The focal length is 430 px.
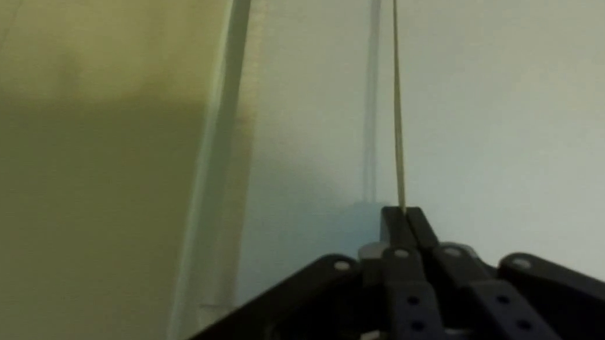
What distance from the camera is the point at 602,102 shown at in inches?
8.41

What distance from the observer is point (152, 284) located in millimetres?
196

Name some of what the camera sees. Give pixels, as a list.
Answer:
- thin cord (398,116)

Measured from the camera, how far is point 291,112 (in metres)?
0.221

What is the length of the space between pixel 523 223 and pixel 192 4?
8.56 inches

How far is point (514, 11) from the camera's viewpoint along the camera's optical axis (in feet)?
0.787

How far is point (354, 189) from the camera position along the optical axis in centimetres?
20.2

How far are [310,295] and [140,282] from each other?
120mm

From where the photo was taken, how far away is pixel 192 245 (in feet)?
0.664

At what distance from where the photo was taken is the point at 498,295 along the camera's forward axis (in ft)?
0.314

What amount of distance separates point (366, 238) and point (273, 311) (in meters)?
0.098

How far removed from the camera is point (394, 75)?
227mm

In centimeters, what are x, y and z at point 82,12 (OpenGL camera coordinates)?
(-12.8, 9.2, -26.1)

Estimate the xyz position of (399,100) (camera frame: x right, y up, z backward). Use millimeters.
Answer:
(51, 37, -221)

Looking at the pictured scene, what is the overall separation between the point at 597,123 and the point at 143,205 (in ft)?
0.756
